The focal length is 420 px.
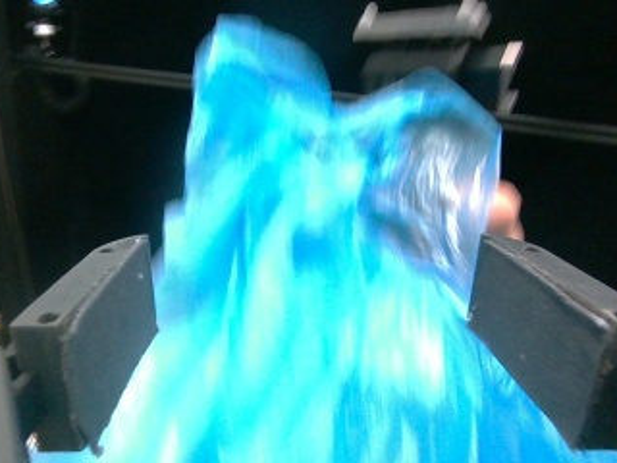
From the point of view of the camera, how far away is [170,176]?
1.410 m

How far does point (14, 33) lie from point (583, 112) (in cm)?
165.1

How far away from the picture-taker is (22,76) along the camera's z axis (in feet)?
4.254

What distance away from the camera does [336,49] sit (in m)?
1.129

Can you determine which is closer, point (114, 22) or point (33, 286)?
point (114, 22)

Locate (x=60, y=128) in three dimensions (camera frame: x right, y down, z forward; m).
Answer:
(-0.910, -0.379, 1.457)

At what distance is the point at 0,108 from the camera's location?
1260mm

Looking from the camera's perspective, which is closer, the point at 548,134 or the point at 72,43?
the point at 548,134

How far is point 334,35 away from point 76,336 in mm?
1189

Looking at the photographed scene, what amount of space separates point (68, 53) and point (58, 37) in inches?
2.15

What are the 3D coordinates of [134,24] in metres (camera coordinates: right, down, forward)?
(-0.546, -0.650, 1.261)

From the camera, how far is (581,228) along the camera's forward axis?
3.967ft

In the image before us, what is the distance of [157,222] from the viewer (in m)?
1.491

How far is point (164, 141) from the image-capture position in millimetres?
1370

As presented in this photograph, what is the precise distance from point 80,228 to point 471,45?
1735mm

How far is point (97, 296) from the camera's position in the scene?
0.071 m

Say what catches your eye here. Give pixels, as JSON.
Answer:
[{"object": "bag", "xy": [317, 290]}]

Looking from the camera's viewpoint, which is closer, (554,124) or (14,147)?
(554,124)
